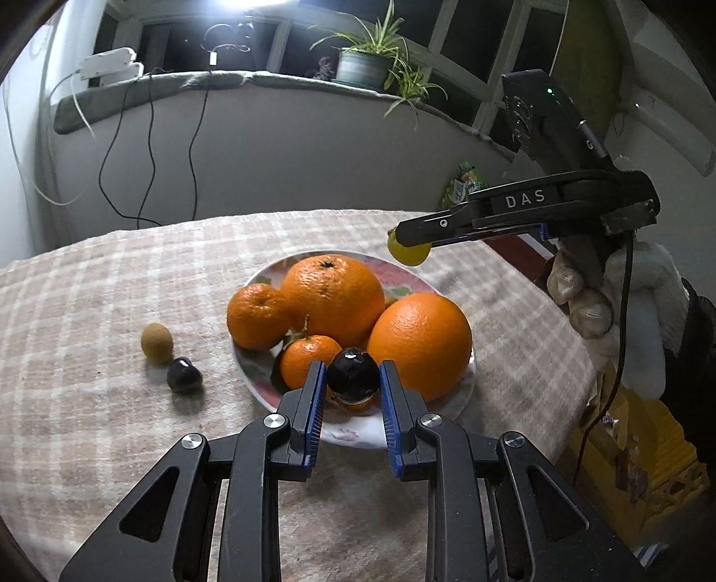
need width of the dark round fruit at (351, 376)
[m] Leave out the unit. 0.023
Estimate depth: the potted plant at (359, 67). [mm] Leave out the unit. 517
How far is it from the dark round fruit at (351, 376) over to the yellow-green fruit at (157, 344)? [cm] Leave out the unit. 13.6
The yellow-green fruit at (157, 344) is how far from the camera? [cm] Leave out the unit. 15.0
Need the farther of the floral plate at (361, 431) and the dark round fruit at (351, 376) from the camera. floral plate
